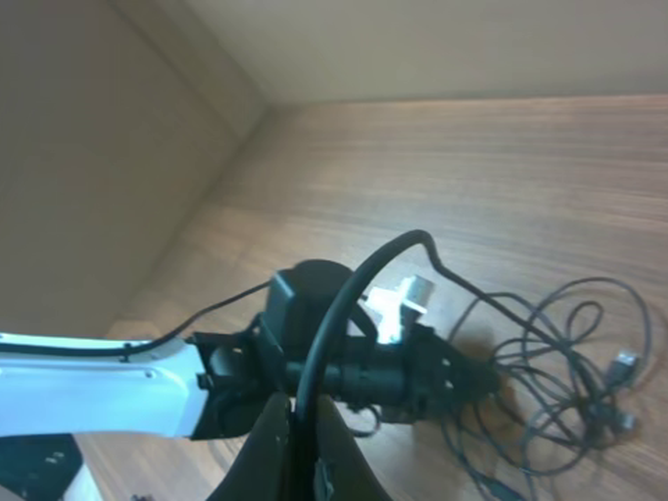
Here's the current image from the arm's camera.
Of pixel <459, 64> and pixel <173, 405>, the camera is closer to pixel <173, 405>.
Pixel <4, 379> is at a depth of 25.9 centimeters.
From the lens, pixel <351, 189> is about 72.6 centimeters away.
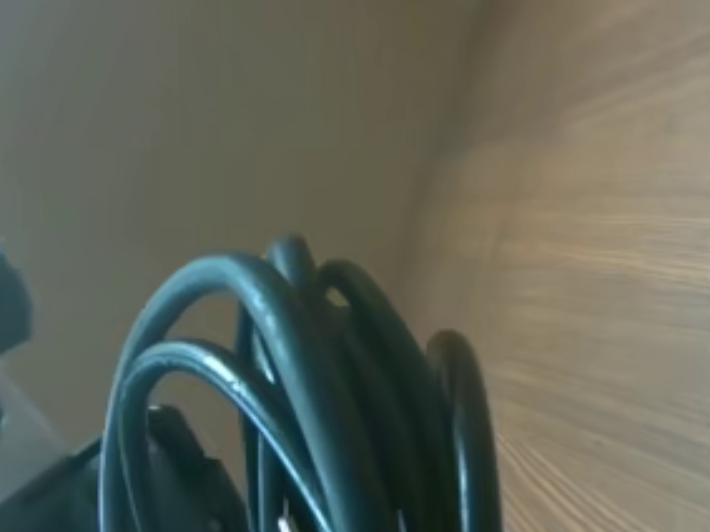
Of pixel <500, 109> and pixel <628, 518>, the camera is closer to pixel <628, 518>.
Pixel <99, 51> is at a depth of 85.1 centimeters.
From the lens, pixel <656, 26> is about 51.3 centimeters away.
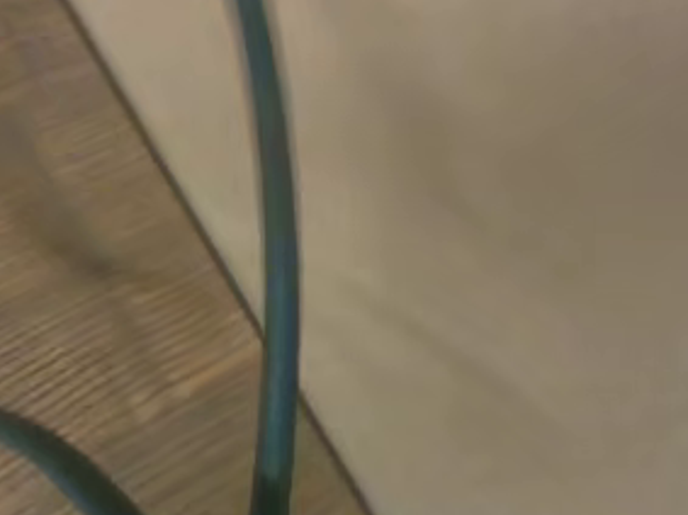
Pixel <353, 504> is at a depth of 25.1 centimeters.
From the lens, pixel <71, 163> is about 23.1 centimeters away.
